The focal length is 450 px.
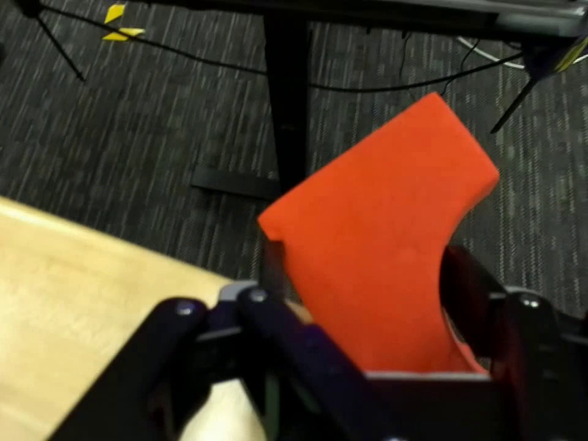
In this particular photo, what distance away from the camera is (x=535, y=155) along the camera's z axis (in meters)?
1.303

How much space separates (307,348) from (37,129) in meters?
1.632

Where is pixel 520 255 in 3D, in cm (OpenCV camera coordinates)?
(58.9, 9.2, 118.3)

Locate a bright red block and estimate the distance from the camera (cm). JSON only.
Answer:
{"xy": [382, 190], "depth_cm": 15.3}

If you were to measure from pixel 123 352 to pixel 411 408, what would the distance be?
0.060 m

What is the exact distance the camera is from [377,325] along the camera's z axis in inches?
5.97

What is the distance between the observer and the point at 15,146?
4.711 feet

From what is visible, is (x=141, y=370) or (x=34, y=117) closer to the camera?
(x=141, y=370)

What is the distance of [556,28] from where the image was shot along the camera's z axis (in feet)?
1.338

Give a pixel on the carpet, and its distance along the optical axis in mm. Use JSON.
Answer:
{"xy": [137, 123], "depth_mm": 1438}

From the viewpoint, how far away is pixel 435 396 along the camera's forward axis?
90 millimetres

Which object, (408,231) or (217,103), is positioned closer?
(408,231)

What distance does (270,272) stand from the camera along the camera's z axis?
13.7cm

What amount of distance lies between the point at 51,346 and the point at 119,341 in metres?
0.033

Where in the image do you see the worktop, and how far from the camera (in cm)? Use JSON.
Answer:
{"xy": [76, 294], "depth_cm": 22.0}

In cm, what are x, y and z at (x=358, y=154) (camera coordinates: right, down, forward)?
(2.2, -2.3, 15.5)

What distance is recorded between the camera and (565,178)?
127.2cm

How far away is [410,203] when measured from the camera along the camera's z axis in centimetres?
15.3

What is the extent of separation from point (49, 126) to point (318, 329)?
161.1 cm

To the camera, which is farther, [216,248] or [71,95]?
[71,95]
